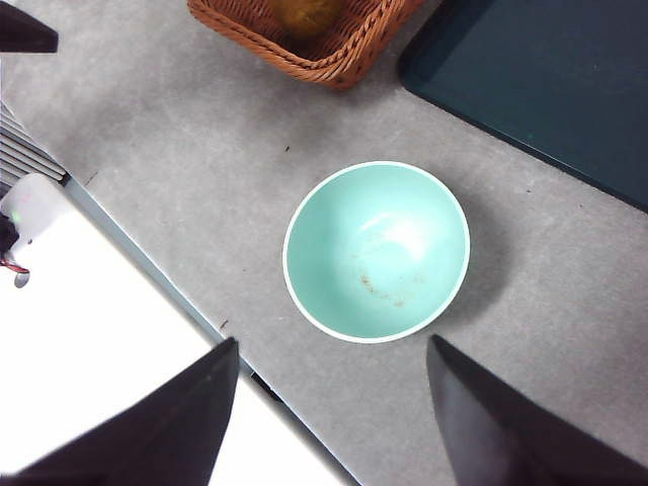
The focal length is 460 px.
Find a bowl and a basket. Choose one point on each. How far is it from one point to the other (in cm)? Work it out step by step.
Bowl: at (377, 243), depth: about 34.4 cm
Basket: at (338, 60), depth: about 33.4 cm
Gap in the image plane: about 13.7 cm
Depth gap = 34.4 - 33.4 = 1.0 cm
Distance = sqrt(gap in the image plane^2 + depth gap^2) = sqrt(13.7^2 + 1.0^2) = 13.7 cm
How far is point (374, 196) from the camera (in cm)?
33.0
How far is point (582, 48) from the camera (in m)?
0.341
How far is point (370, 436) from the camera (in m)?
0.305
